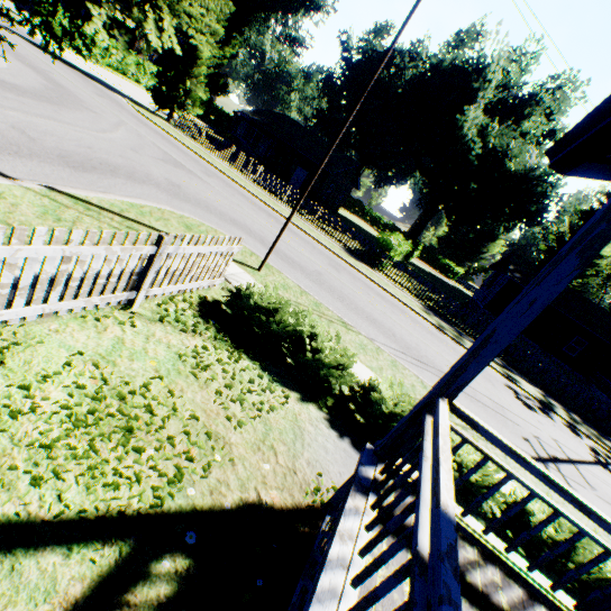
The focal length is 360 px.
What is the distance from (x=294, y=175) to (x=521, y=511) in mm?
34485

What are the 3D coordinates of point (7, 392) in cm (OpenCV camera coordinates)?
(-284, 83, 327)

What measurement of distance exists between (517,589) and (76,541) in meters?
4.08

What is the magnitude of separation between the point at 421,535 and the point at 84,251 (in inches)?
167

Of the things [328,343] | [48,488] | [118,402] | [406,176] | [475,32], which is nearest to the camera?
[48,488]

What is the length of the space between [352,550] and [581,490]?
11.2 metres

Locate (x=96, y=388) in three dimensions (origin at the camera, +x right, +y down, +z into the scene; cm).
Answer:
(-234, 92, 388)

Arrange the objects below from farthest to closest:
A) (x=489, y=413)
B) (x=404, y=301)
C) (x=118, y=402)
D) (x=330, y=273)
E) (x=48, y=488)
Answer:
(x=404, y=301) → (x=330, y=273) → (x=489, y=413) → (x=118, y=402) → (x=48, y=488)

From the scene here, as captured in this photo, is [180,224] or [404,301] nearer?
[180,224]

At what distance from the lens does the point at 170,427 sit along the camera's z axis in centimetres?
401

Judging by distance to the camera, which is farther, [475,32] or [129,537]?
[475,32]

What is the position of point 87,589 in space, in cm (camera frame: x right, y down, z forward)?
(-156, 203, 244)

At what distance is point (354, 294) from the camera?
47.2 feet

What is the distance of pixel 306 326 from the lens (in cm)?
645

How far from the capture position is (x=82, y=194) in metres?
7.59

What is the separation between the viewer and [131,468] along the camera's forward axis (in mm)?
3354

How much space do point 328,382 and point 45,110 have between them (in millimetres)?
12711

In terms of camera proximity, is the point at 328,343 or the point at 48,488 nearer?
the point at 48,488

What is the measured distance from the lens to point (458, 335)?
64.7ft

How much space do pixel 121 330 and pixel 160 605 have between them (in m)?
3.34

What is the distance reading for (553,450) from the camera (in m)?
11.9

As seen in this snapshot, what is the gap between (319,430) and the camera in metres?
5.59

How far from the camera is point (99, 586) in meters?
2.49
